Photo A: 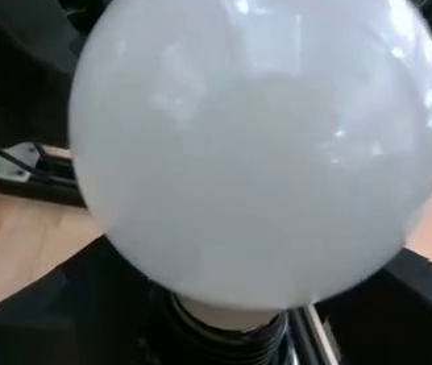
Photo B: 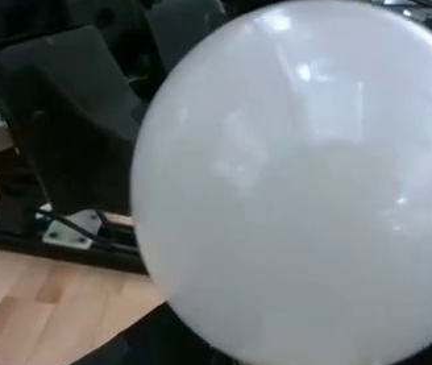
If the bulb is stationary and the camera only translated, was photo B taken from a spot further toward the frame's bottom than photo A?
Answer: no
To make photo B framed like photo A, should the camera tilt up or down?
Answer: down
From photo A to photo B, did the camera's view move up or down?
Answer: up
